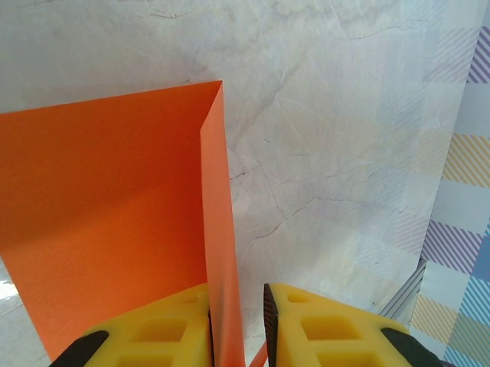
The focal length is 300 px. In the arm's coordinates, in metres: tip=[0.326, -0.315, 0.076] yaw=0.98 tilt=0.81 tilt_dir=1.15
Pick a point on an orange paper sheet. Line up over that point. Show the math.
Orange paper sheet: at (116, 219)
Spot straight below the gripper: (153, 239)
Offset right in the picture: about -0.014 m
Offset up in the picture: about 0.014 m
Picture right, in the arm's axes = (cos(yaw), sin(yaw)) = (cos(0.98), sin(0.98)) = (0.557, 0.830)
Picture up, in the arm's axes = (-sin(yaw), cos(yaw)) = (-0.830, 0.557)
Move = offset right * picture right + offset up * picture up = -0.014 * (0.557, 0.830) + 0.014 * (-0.830, 0.557) = (-0.019, -0.004) m
New position = tip + move = (0.326, -0.315) + (-0.019, -0.004) = (0.307, -0.319) m
Distance to move = sqrt((-0.019)^2 + (-0.004)^2) = 0.019 m
Lined up already (within 0.02 m)? 0.019 < 0.02, so yes
